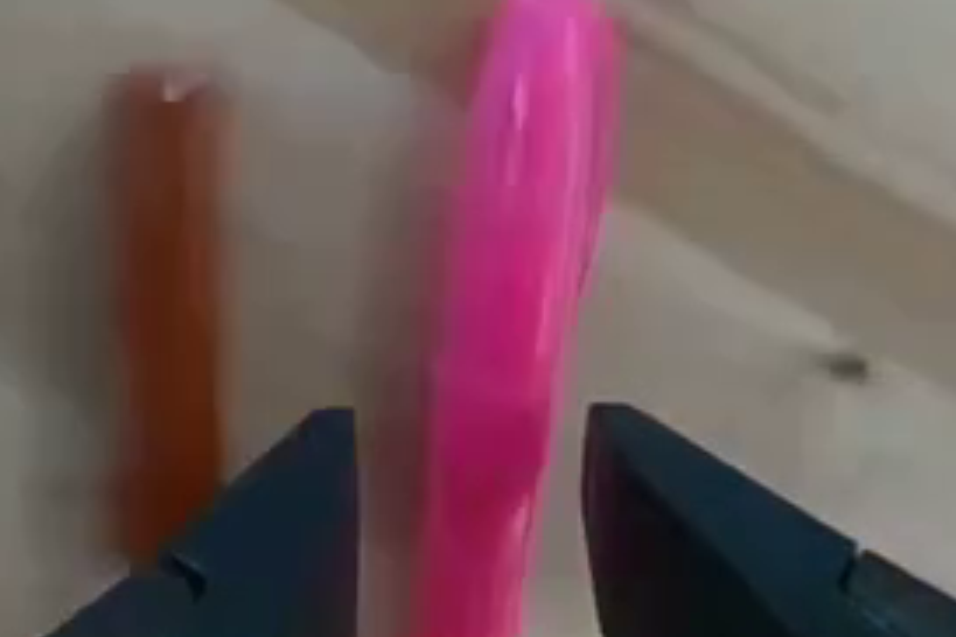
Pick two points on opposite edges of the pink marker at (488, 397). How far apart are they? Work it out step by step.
Physical size ≈ 1.2 cm
Opposite edges: (433, 389), (550, 407)
Size in pixels = sqrt((550 - 433)^2 + (407 - 389)^2) = 118 px
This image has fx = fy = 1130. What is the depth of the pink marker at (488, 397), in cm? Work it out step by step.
Distance from the camera = focal length * physical size / size in pixels = 1130 * 1.2 / 118 = 11.5 cm
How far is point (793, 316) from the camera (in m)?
0.126
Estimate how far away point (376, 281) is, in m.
0.116
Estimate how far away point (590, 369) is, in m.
0.122
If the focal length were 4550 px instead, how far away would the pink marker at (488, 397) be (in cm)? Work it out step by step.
Distance from the camera = focal length * physical size / size in pixels = 4550 * 1.2 / 118 = 46.3 cm
